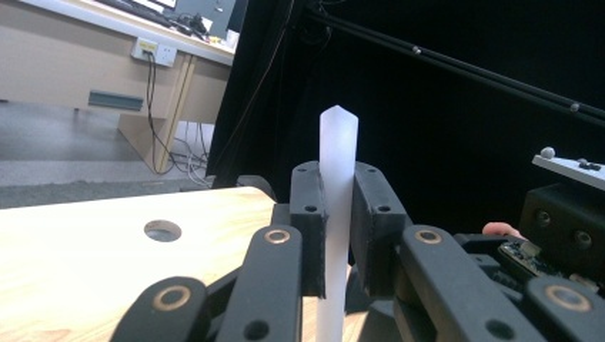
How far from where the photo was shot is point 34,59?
41.97 inches

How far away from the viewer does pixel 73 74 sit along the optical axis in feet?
3.82

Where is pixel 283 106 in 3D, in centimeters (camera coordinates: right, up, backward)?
(-9.4, 31.2, -148.6)

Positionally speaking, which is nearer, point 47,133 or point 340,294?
point 340,294

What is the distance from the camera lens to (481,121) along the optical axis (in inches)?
40.68

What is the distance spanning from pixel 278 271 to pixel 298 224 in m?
0.02

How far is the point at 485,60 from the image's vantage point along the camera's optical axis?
101.0 cm

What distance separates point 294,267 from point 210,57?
1599mm

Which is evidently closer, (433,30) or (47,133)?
(433,30)

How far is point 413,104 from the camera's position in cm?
116.6

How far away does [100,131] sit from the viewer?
5.841 feet

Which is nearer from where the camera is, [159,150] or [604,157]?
[604,157]

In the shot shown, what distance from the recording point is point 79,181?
1325mm

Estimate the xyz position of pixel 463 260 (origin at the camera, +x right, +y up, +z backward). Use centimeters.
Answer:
(3.4, -1.9, -6.5)

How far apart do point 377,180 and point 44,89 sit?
4.752 feet

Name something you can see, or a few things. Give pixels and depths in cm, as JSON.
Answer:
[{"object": "white straw", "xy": [338, 185], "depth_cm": 10.9}]

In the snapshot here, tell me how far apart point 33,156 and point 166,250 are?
140.8cm

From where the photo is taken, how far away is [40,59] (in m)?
1.08
